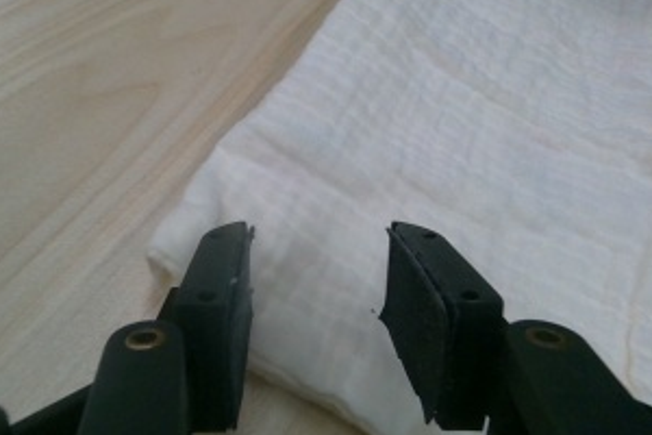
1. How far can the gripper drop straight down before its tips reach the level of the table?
around 19 mm
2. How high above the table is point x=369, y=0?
around 16 mm
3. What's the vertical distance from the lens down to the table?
around 117 mm
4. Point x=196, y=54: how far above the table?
around 0 mm
